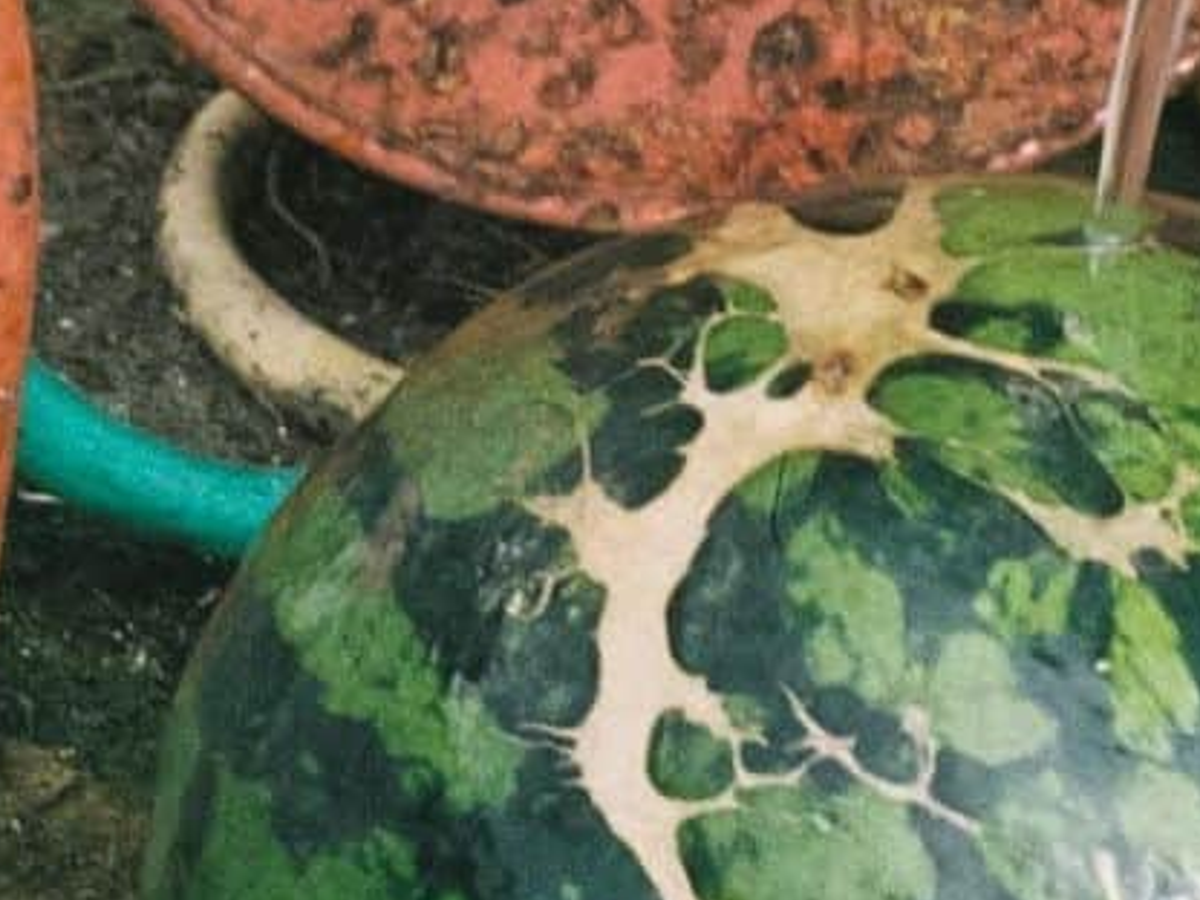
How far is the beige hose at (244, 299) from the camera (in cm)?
271.9
